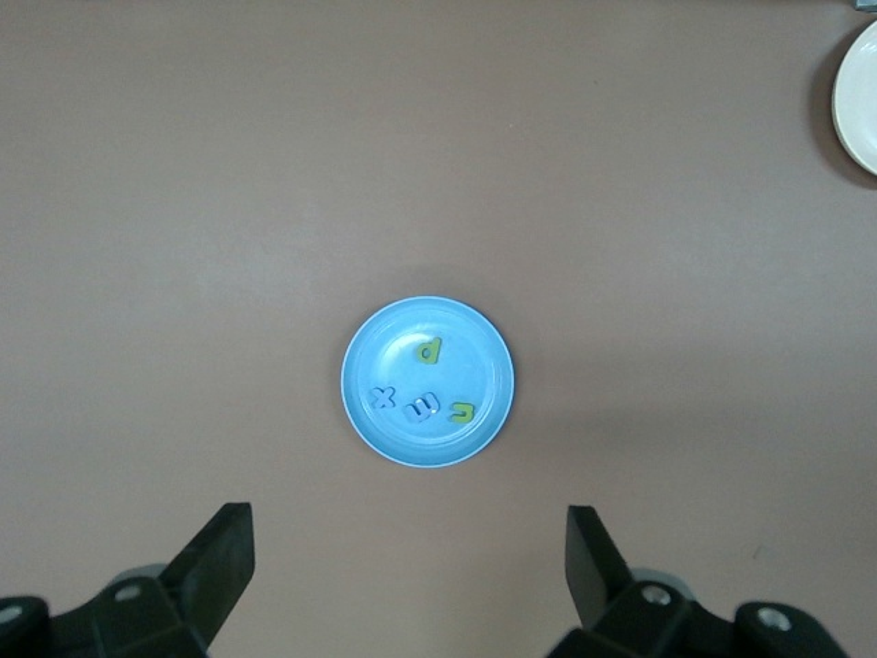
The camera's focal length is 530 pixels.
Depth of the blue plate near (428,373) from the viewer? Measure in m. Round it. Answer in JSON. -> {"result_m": 0.63}
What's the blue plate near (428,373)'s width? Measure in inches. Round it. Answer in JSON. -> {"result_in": 8}
